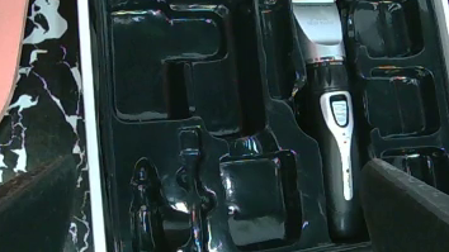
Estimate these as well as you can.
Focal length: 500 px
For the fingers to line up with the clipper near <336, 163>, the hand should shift 3 inches to the right.
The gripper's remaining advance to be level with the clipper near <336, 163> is 4 inches.
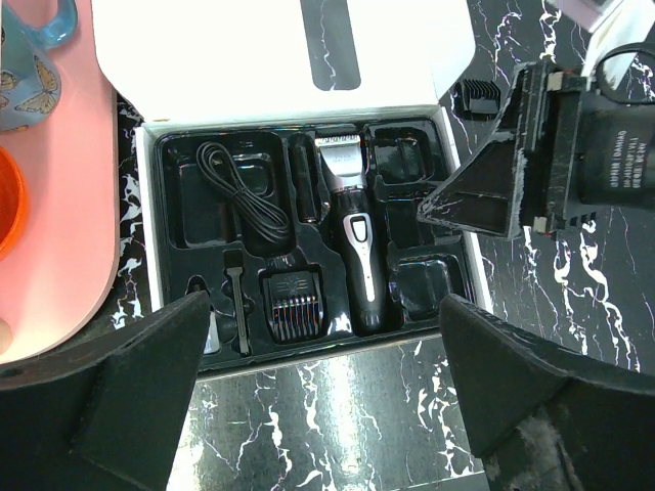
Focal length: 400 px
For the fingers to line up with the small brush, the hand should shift 3 inches to the left.
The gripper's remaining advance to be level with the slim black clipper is 6 inches.
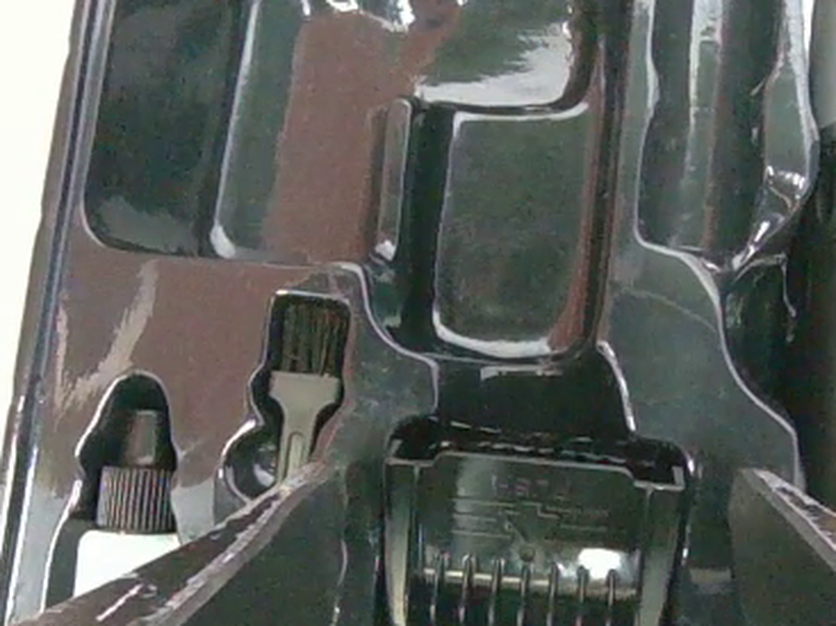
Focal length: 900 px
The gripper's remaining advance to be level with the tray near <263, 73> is 4 inches.
